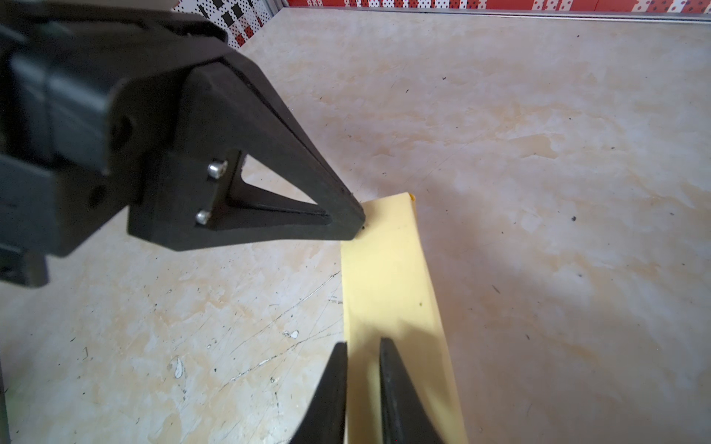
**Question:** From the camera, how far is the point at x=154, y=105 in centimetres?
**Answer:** 6.1 cm.

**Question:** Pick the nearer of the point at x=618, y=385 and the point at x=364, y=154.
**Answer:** The point at x=618, y=385.

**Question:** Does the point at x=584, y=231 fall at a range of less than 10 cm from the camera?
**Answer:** Nope.

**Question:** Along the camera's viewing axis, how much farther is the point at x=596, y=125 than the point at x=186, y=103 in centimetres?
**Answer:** 16.2 cm.

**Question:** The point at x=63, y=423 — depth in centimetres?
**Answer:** 23.9 cm.

